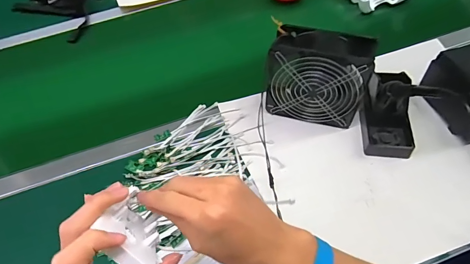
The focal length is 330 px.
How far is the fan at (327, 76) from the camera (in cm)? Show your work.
Endpoints: (267, 54), (373, 72)
Physical span ≈ 18.0 cm
Apparent span = sqrt((373 - 267)^2 + (72 - 54)^2) = 108 px
Depth = focal length * physical span / apparent span = 330 * 18.0 / 108 = 55.0 cm
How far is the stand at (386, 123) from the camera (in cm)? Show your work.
Endpoints: (384, 72), (388, 157)
Physical span ≈ 14.0 cm
Apparent span = sqrt((388 - 384)^2 + (157 - 72)^2) = 85 px
Depth = focal length * physical span / apparent span = 330 * 14.0 / 85 = 54.4 cm
